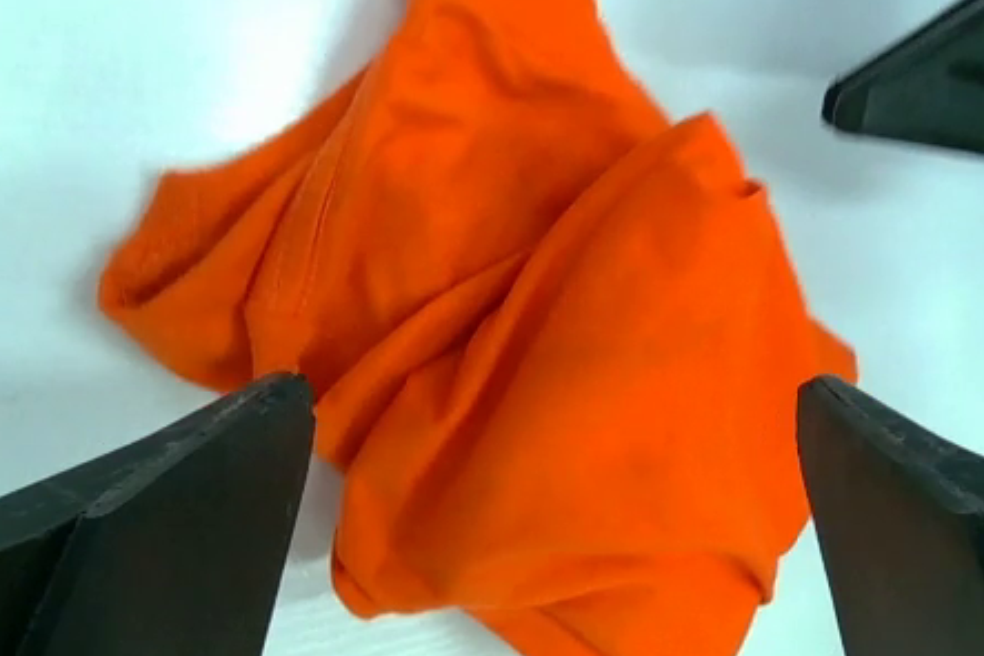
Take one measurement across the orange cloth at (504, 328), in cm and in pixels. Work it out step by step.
Actual span: about 22.2 cm
Edge pixels: (319, 104), (747, 621)
Span in the image = sqrt((747 - 319)^2 + (621 - 104)^2) = 671 px
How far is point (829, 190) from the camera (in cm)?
37.4
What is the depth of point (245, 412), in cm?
12.3
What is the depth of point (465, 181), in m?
0.25
